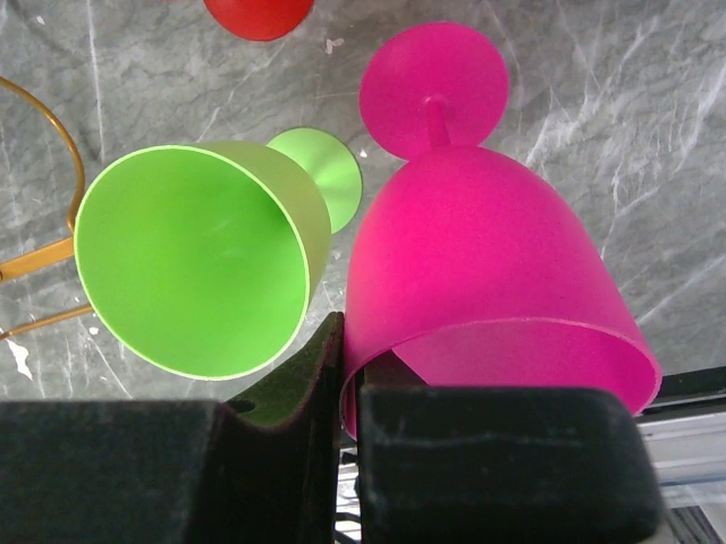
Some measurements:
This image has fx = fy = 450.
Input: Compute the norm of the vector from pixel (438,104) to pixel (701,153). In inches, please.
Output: 7.5 inches
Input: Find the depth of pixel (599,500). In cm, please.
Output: 3.2 centimeters
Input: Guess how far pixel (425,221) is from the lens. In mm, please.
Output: 113 millimeters
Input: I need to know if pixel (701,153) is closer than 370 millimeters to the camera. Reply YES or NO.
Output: YES
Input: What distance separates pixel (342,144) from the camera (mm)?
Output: 289 millimeters
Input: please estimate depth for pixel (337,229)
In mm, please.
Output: 310 millimeters
